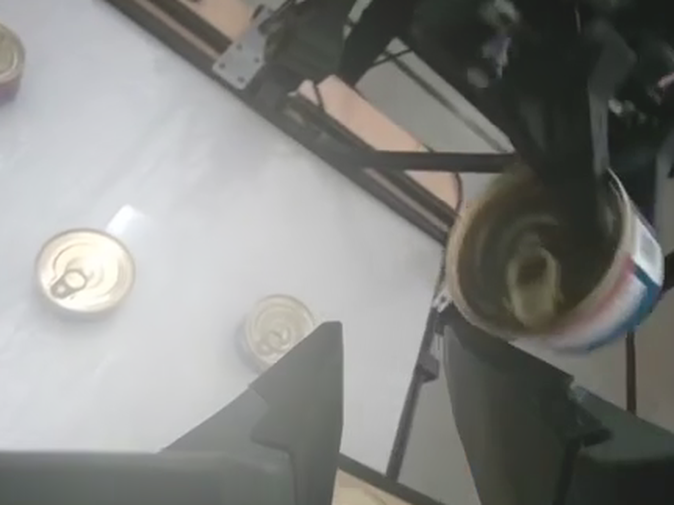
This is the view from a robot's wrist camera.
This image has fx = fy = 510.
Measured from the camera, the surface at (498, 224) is 23.3 cm away.
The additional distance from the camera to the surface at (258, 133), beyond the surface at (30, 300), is 23.2 cm.
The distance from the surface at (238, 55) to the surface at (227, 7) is 10.9 cm.
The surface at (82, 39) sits 62.4 cm from the camera.
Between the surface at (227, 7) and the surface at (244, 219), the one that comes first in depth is the surface at (244, 219).
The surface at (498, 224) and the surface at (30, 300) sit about 44.3 cm from each other.
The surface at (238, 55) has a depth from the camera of 72.7 cm.
